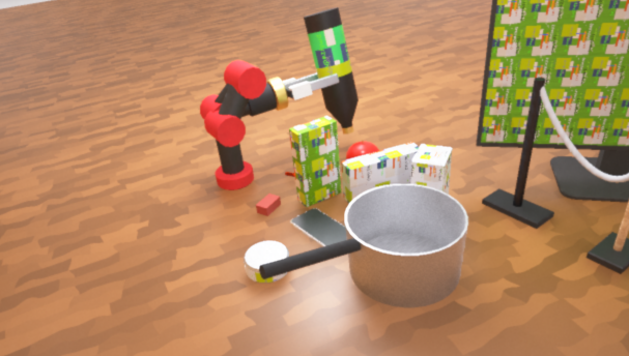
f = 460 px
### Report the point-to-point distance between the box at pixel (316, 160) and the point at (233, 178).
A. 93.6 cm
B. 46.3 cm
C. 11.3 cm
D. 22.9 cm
D

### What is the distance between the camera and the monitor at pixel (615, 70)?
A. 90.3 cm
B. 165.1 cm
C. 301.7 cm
A

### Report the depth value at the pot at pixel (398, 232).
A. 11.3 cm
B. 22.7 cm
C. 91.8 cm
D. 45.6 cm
C

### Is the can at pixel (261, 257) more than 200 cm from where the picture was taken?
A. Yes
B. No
B

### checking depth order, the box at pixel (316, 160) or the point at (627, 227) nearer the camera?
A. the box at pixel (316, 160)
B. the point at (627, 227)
B

